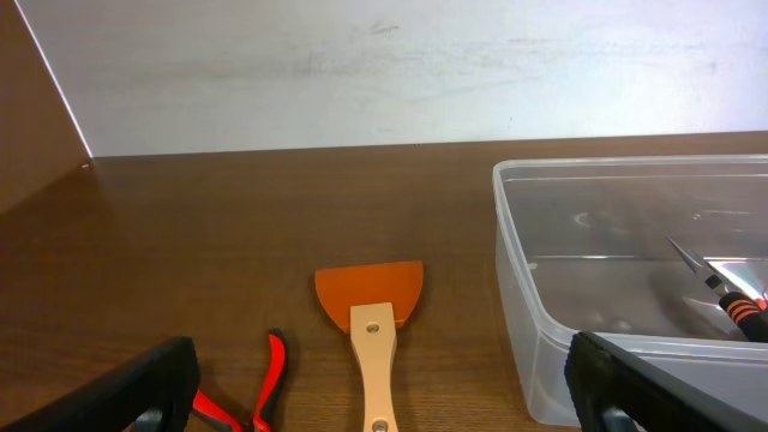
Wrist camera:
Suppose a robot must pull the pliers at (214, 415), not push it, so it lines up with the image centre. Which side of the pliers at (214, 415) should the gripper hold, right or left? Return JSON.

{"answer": "right"}

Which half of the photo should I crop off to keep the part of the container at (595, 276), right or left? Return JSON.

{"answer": "left"}

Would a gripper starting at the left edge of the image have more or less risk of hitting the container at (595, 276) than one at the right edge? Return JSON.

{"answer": "less"}

